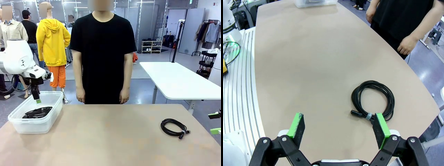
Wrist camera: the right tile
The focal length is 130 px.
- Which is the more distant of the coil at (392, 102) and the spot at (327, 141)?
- The coil at (392, 102)
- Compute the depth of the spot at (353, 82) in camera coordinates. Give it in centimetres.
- Roughly 40.1 centimetres
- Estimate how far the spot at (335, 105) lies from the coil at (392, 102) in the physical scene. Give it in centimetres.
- Roughly 17.5 centimetres
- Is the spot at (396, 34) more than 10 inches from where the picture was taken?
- Yes
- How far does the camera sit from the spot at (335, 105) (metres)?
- Roughly 0.349 metres
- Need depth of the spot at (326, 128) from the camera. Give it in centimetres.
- Roughly 31.2 centimetres
